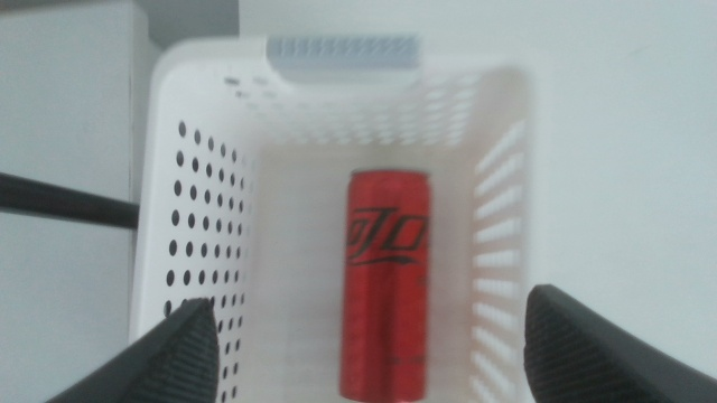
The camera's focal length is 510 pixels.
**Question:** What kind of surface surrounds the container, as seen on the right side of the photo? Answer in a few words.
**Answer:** A plain, pale surface

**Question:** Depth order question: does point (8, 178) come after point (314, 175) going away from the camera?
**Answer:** no

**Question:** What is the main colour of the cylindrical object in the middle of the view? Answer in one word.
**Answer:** Red

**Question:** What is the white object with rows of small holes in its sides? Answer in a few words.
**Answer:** A plastic basket

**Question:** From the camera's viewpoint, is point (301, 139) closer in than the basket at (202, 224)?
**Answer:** no

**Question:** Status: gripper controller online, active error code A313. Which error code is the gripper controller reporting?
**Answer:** The gripper controller is reporting error code A313.

